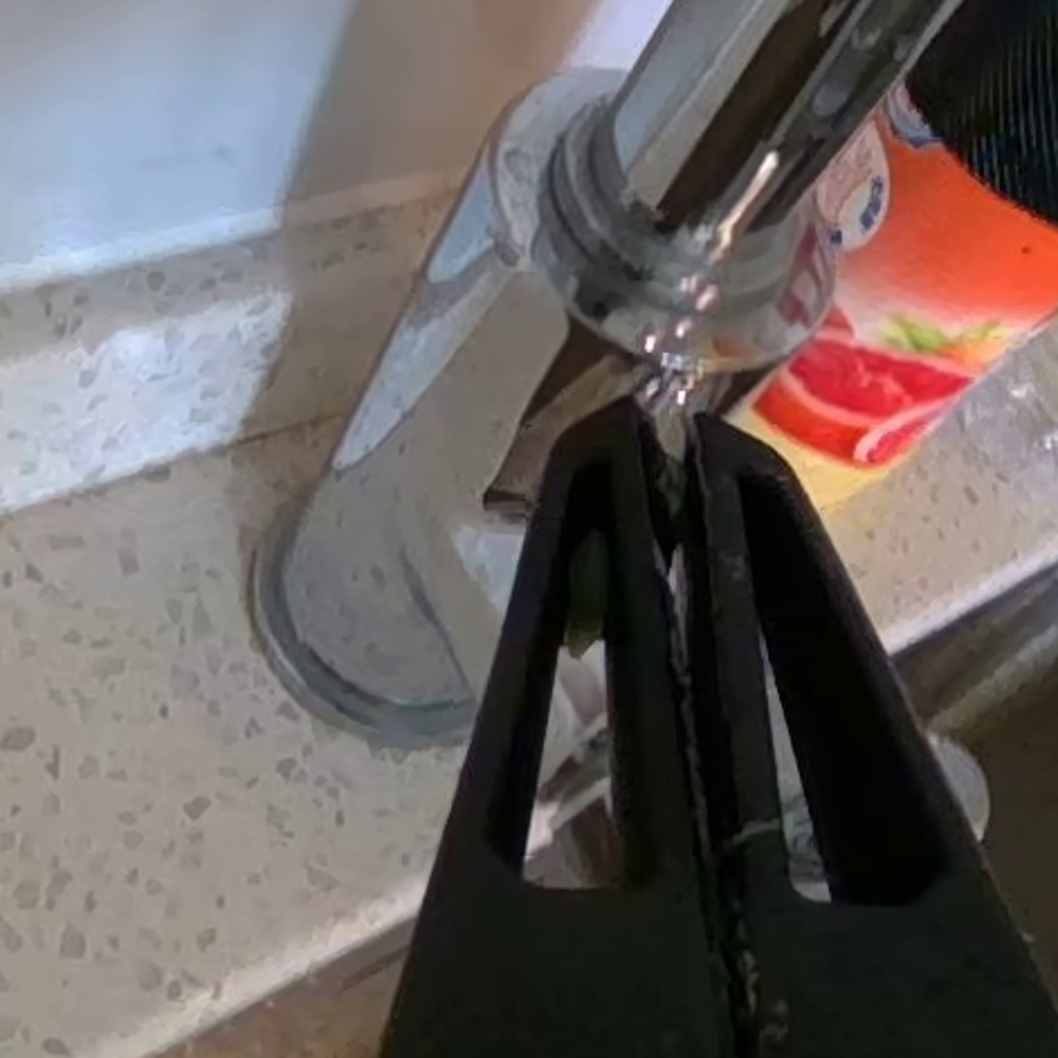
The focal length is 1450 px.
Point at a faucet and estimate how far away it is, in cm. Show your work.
Location: (630, 259)
Edge pixels: (537, 84), (830, 259)
Span in pixels = sqrt((830 - 537)^2 + (259 - 84)^2) = 341 px
Actual span: about 4.1 cm
Depth = focal length * actual span / span in pixels = 1450 * 4.1 / 341 = 17.4 cm
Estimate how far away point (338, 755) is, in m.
0.239
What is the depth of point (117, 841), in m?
0.220
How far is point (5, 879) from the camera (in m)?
0.211
